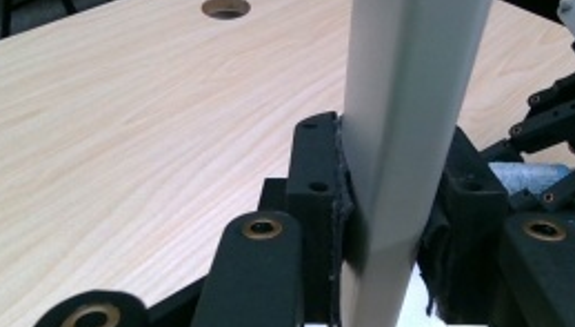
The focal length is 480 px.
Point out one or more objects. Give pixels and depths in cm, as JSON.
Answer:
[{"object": "post", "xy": [429, 32], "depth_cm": 5.7}]

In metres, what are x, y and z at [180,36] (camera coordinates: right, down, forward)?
(-0.098, -0.118, 0.453)

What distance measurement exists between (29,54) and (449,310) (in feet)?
1.45

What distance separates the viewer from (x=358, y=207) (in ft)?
0.27

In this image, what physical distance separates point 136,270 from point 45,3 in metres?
1.61

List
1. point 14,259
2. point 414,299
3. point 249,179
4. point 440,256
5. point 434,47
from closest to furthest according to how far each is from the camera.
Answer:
point 434,47
point 440,256
point 414,299
point 14,259
point 249,179

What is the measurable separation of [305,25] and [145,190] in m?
0.24

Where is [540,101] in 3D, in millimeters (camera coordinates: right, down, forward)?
(147, -36, 265)

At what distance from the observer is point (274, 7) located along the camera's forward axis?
49.7 cm

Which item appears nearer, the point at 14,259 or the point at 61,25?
the point at 14,259

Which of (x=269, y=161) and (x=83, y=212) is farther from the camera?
(x=269, y=161)

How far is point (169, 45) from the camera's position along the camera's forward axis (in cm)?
44.3

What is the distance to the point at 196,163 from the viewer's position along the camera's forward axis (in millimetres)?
342

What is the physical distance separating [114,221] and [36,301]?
58 mm

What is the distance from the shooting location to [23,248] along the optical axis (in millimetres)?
294

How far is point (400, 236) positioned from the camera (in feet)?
0.26

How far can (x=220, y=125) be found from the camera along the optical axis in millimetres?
369

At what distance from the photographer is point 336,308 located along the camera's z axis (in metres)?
0.09
